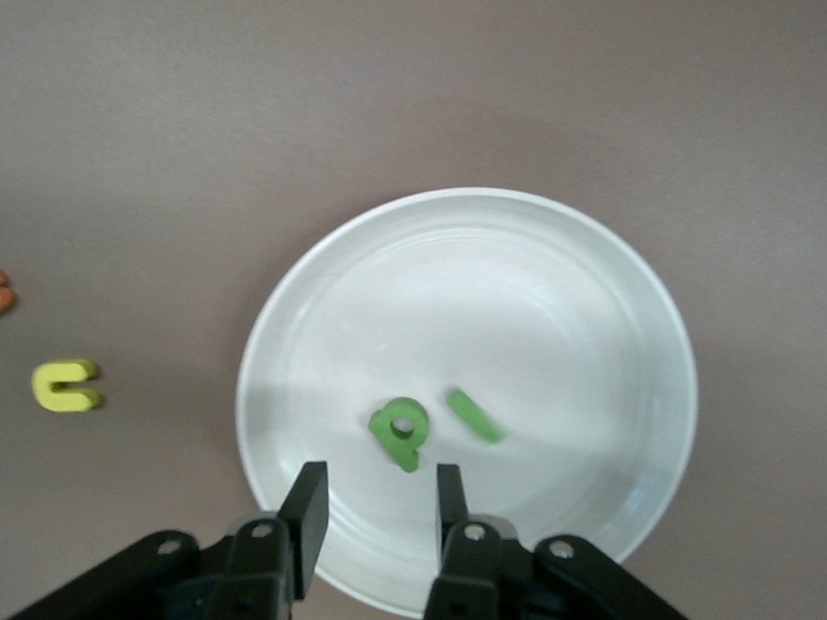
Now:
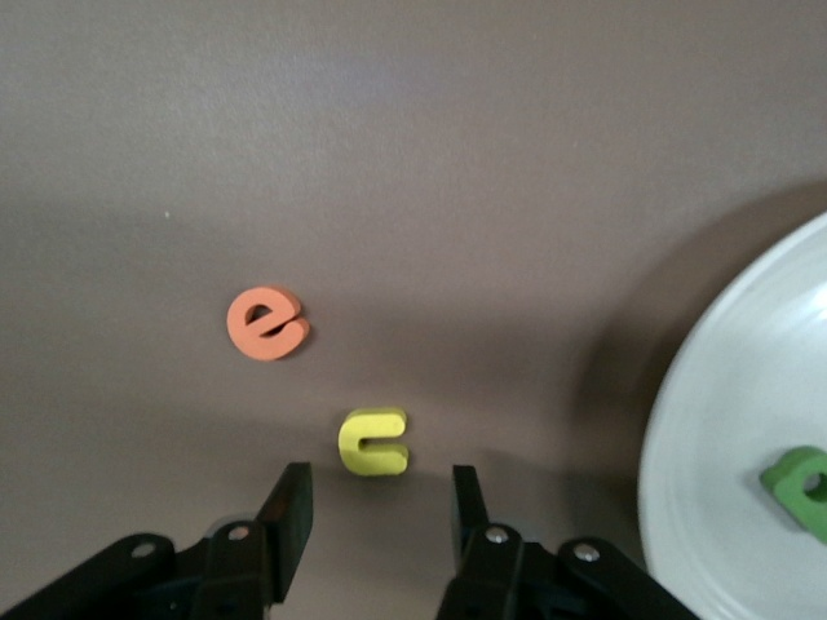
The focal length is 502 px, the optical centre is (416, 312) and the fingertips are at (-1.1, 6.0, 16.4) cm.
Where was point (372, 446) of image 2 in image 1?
[67, 389]
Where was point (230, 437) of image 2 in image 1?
out of view
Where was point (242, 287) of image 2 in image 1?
out of view
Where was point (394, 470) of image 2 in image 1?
[80, 408]
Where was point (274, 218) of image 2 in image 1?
out of view
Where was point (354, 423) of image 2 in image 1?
[46, 370]
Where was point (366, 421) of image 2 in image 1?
[55, 369]
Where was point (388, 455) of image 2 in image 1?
[74, 396]
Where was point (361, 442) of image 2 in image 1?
[54, 385]
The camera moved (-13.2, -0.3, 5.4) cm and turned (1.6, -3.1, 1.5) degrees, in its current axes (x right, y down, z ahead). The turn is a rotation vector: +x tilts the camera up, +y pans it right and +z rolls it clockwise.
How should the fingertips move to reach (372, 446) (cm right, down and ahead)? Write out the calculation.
In image 1: (67, 389)
Lens distortion: small
With the camera's turn undone = (67, 389) rotated by (-1.6, 3.1, -1.5) degrees = (107, 409)
Shift in x = 107 - 372 = -265 px
Pixels from centre = 107 - 416 = -309 px
Depth = (focal length * move right - pixels from centre * move ahead) / shift = (502 * (-13.2) - (-309) * 5.4) / (-265) = (-6626.4 - (-1668.6)) / (-265) = -4957.8 / (-265) = 18.7 cm
Right of the camera = (x - centre x) * depth / focal length = (372 - 416) * 18.7 / 502 = -1.6 cm
Down from the camera = (y - centre y) * depth / focal length = (446 - 312) * 18.7 / 502 = 5.0 cm
From the fingertips = (right, down, depth) - fingertips = (-1.6, 5.0, 18.7) - (-1.1, 6.0, 16.4) = (-0.5, -1.0, 2.3) cm
Would closing now pinch that exact spot? no
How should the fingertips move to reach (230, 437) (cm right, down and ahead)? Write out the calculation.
In image 1: out of view, so can't triangulate
Depth by eye ~ 18.7 cm
Right of the camera = (x - centre x) * depth / focal length = (230 - 416) * 18.7 / 502 = -6.9 cm
Down from the camera = (y - centre y) * depth / focal length = (437 - 312) * 18.7 / 502 = 4.7 cm
From the fingertips = (right, down, depth) - fingertips = (-6.9, 4.7, 18.7) - (-1.1, 6.0, 16.4) = (-5.8, -1.3, 2.3) cm
Would closing now pinch that exact spot? no
